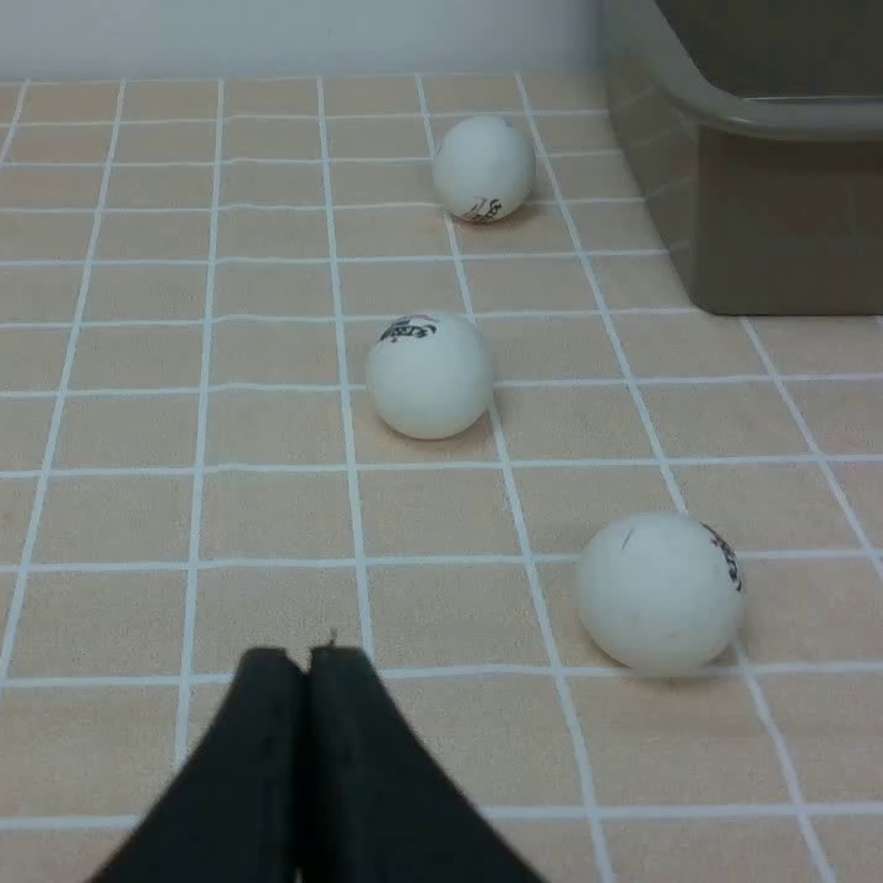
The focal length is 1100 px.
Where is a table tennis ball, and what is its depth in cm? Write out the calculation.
Location: (661, 592)
Endpoints: (641, 514), (681, 674)
Size in pixels = sqrt((681 - 641)**2 + (674 - 514)**2) = 165 px
Actual size ~ 4.0 cm
Depth = focal length * actual size / size in pixels = 1100 * 4.0 / 165 = 26.7 cm
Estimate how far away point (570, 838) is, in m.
0.25
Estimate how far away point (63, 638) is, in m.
0.29
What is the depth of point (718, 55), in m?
0.51
